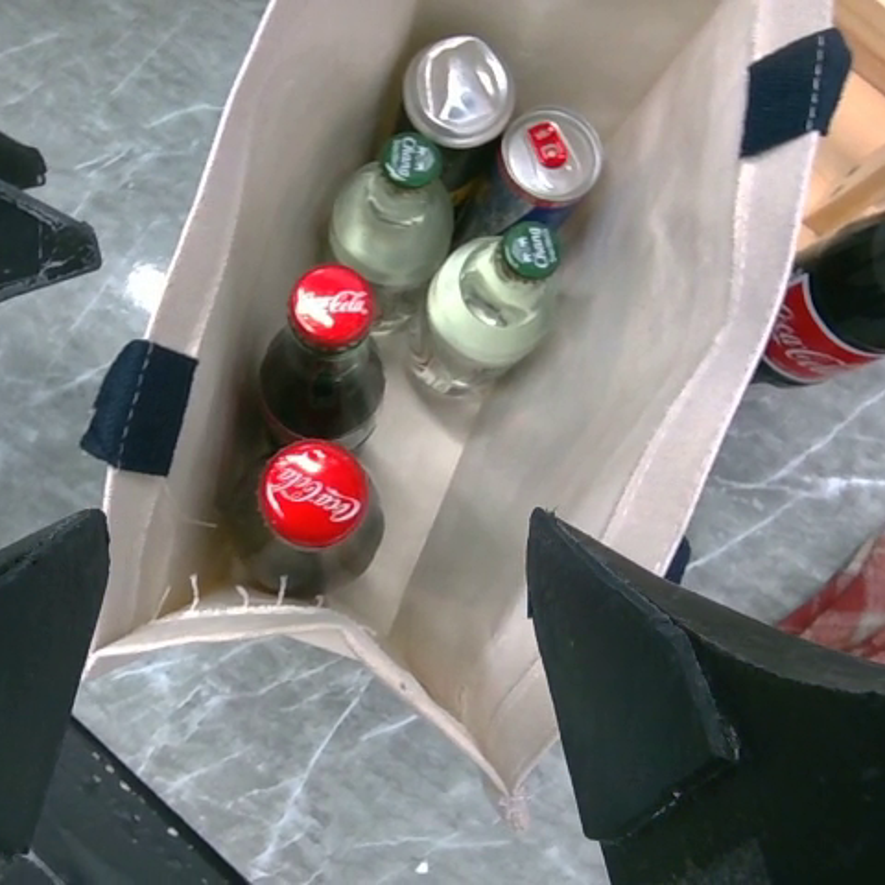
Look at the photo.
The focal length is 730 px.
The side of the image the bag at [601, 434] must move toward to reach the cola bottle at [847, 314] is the right.
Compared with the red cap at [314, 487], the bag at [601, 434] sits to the right in the photo.
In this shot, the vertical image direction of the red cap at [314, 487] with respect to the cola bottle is down.
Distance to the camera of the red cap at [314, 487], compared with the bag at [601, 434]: closer.
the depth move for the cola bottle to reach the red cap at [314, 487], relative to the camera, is closer
